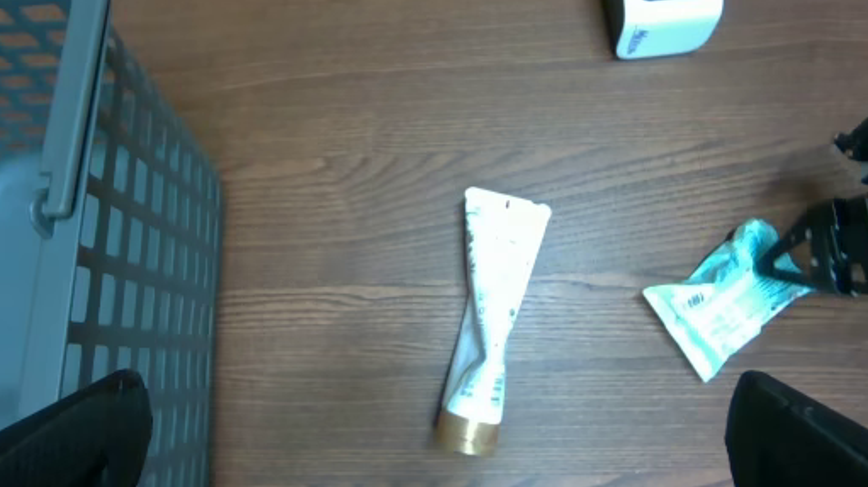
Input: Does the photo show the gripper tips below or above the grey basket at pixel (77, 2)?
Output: Below
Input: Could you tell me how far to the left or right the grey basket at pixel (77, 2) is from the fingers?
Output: Left 163 millimetres
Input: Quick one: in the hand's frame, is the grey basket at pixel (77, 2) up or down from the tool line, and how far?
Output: Up 46 millimetres
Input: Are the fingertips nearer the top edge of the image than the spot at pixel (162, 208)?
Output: No
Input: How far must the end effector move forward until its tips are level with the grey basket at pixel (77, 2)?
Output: 198 millimetres
